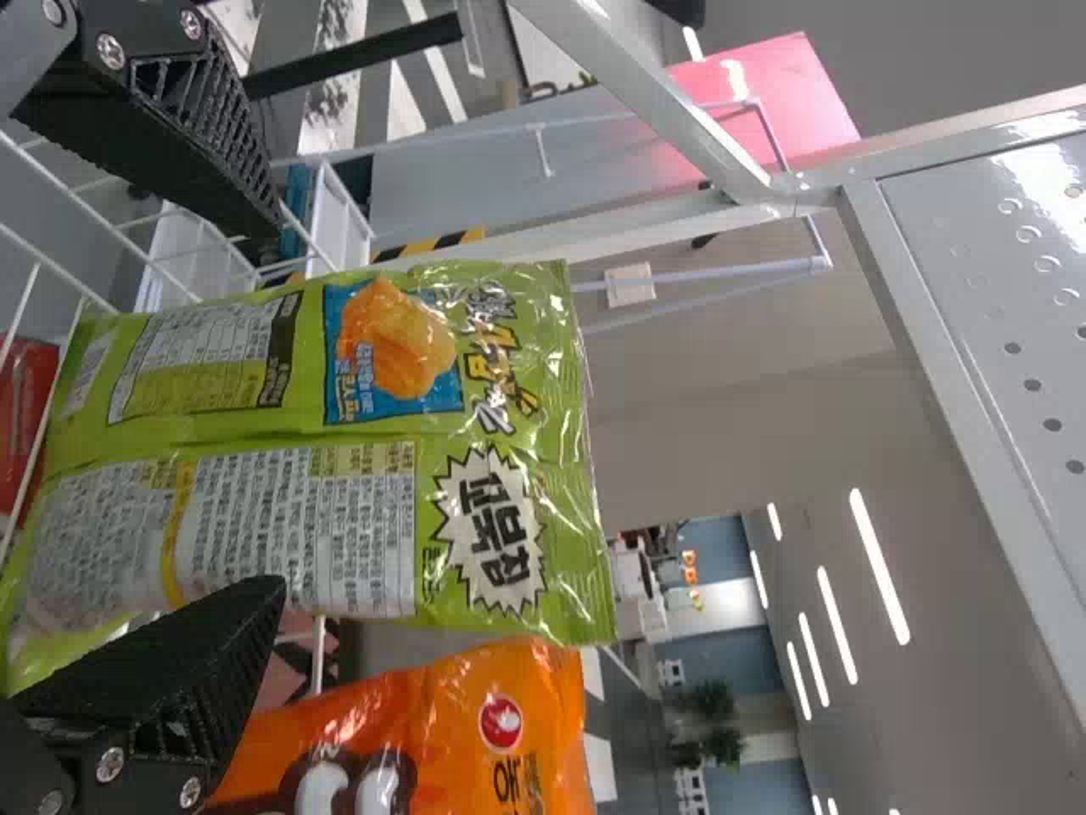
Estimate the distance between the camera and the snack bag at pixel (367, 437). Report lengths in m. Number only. 0.225
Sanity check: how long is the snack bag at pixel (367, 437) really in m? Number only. 0.195
